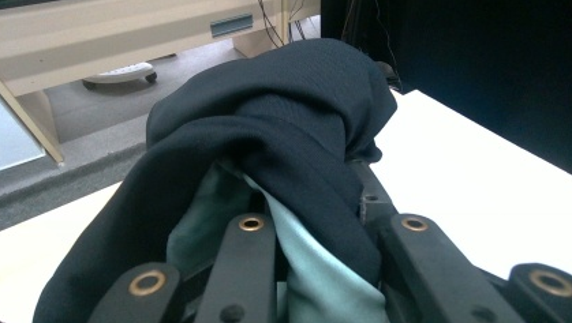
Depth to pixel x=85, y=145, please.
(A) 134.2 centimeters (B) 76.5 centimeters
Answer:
A
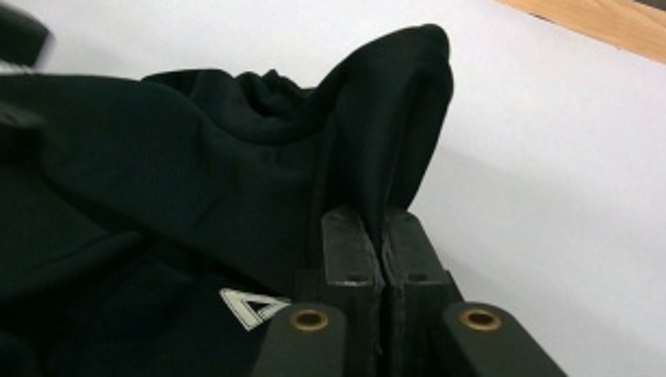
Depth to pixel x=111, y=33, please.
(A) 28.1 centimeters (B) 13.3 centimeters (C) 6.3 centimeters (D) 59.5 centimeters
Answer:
A
